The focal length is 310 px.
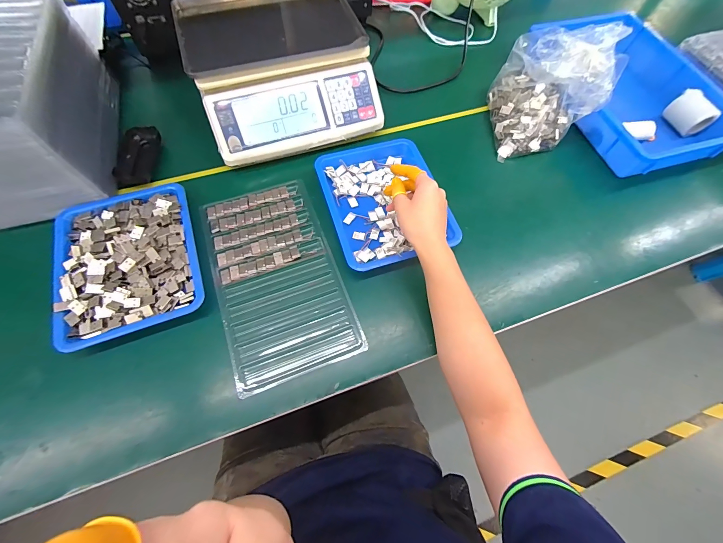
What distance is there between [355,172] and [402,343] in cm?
28.8

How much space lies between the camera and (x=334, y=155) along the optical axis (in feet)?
1.666

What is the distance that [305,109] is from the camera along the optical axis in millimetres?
502

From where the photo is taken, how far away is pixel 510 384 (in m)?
0.346

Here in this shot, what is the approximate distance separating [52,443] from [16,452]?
31 mm

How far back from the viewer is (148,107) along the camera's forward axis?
598mm

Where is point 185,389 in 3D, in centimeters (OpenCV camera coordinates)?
(-26.0, 17.4, 45.0)

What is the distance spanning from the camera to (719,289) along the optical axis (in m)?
1.255

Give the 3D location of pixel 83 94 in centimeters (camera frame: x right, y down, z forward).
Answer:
(-41.4, -26.2, 45.5)

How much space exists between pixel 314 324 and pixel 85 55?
0.561 meters

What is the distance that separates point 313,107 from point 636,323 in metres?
1.418

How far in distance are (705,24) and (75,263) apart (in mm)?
1551

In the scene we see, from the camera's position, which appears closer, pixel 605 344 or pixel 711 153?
pixel 711 153

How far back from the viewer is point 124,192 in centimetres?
47.8

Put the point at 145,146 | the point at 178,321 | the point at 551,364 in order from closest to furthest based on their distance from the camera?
the point at 178,321
the point at 145,146
the point at 551,364

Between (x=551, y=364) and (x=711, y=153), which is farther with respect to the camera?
(x=551, y=364)

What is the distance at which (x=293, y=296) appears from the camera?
426 millimetres

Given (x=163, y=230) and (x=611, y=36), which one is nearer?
(x=163, y=230)

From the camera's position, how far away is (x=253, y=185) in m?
0.529

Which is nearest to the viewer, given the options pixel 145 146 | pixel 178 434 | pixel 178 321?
pixel 178 321

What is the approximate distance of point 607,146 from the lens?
1.742 feet

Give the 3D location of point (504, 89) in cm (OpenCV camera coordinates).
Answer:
(27.1, -34.4, 58.0)

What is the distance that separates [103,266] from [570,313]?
55.04 inches
